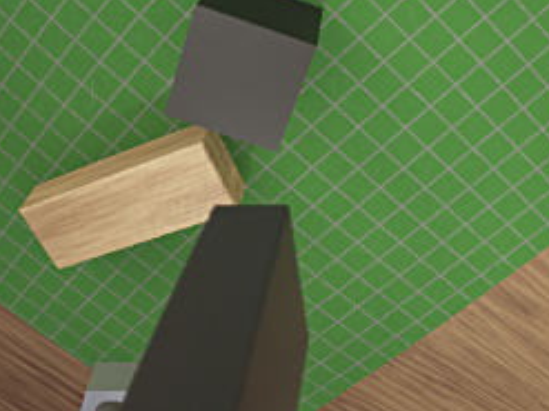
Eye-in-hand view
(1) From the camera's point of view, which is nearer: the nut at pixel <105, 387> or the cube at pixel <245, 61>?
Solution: The cube.
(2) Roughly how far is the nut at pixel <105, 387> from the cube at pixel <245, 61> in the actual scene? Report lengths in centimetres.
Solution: About 16.0 centimetres, straight-line.
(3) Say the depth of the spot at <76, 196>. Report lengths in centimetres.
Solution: I'd say 22.9 centimetres.
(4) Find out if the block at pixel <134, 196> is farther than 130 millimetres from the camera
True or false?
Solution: true
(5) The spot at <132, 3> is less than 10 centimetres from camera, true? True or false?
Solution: false
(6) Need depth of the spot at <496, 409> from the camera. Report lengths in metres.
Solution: It's about 0.293 metres away.
